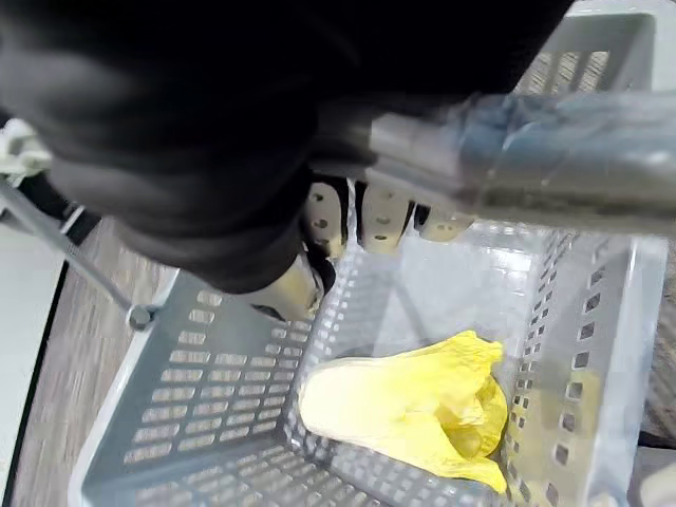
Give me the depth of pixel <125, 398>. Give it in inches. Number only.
7.9

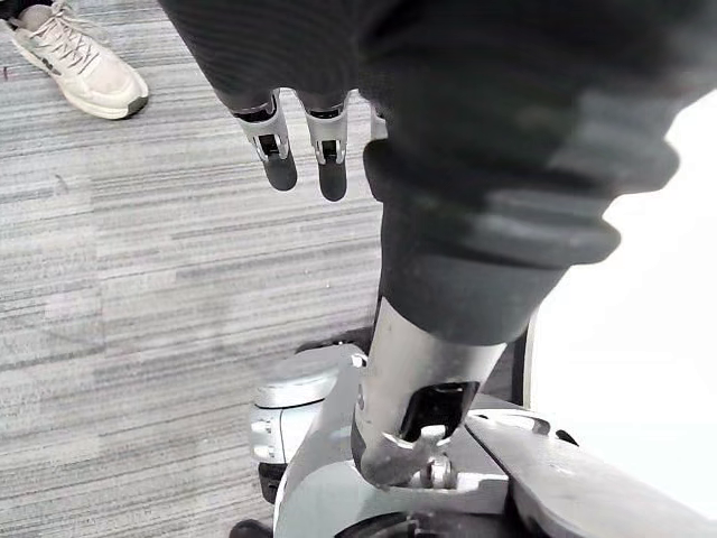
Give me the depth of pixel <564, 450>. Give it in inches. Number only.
4.4

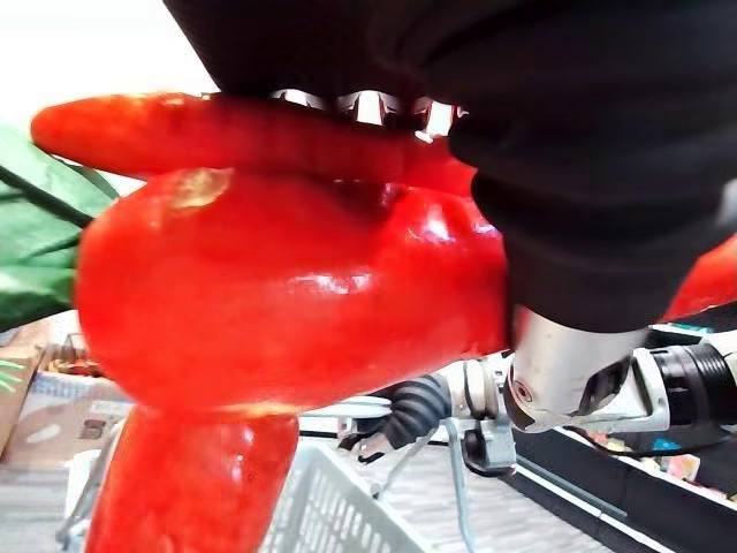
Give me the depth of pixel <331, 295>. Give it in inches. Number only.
2.8

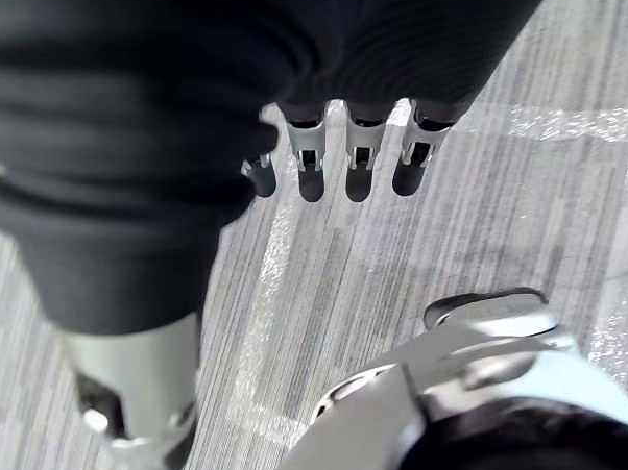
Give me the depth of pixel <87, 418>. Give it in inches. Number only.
2.8

